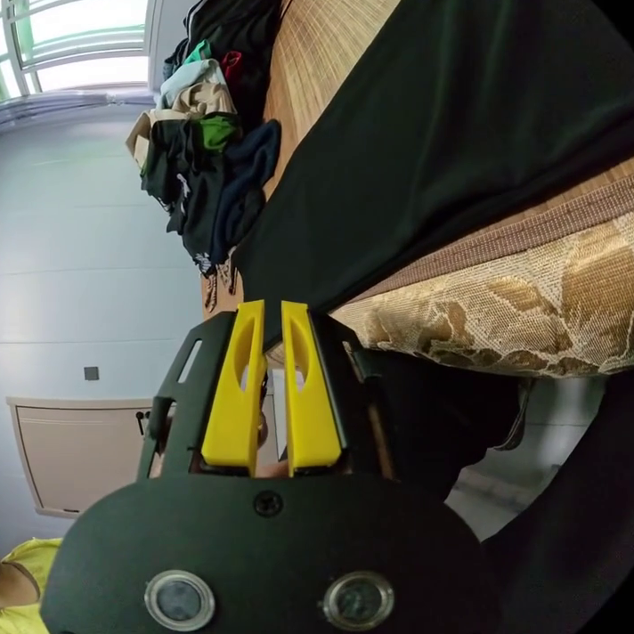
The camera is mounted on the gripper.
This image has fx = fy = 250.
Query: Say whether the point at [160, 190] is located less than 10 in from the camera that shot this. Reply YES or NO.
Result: NO
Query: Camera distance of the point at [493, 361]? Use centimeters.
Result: 16.1 cm
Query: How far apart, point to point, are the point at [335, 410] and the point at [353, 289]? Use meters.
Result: 0.173 m
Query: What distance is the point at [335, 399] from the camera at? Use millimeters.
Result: 76 mm
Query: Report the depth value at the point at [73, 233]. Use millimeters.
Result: 1213 mm
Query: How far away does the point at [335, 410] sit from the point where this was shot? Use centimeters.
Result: 7.3 cm
